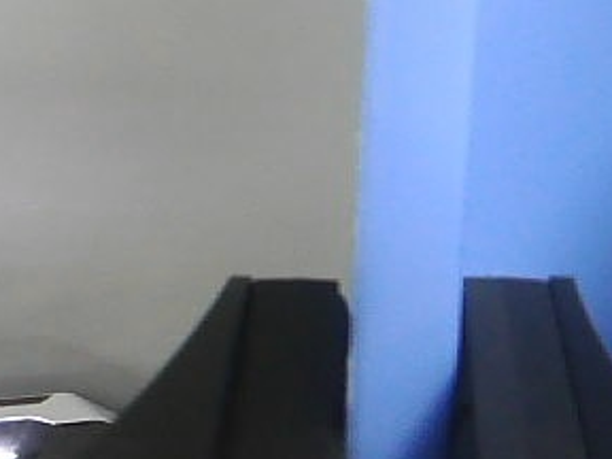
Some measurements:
**Question:** What is the depth value of pixel (113, 122) in millimetres?
**Answer:** 1101

**Question:** how far is pixel (513, 334) from pixel (534, 215) in real life
[millimetres]
**Answer:** 72

**Question:** Tell me the distance between the camera and pixel (513, 334). [millimetres]
**Answer:** 101

**Question:** Pixel (268, 15) vs pixel (409, 37), which is nearer the lens?
**Answer:** pixel (409, 37)

**Question:** Estimate how far from the lens pixel (292, 115) is. [millimetres]
**Answer:** 1162

**Question:** Is pixel (534, 215) in excess of 400 millimeters from the lens? Answer yes or no.
**Answer:** no

**Question:** what is distance of pixel (275, 75) to the camera
[millimetres]
**Answer:** 1150

**Question:** Kindly provide the distance between pixel (268, 15) and pixel (409, 37). [millimetres]
**Answer:** 1045

